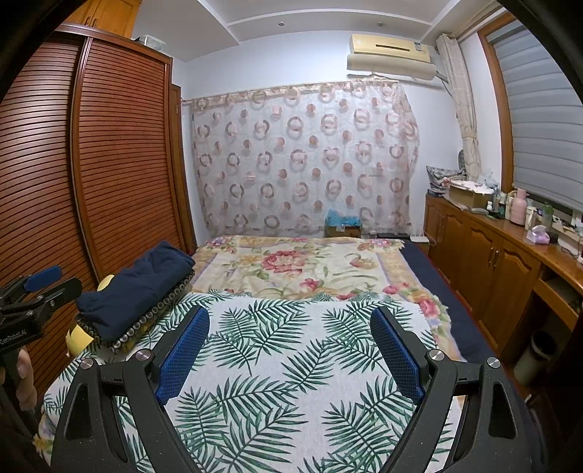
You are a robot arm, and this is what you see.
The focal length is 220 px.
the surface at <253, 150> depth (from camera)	2.0 metres
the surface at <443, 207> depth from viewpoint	1.6 metres
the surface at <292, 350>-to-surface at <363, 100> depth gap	1.3 metres
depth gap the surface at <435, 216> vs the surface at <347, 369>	1.5 metres
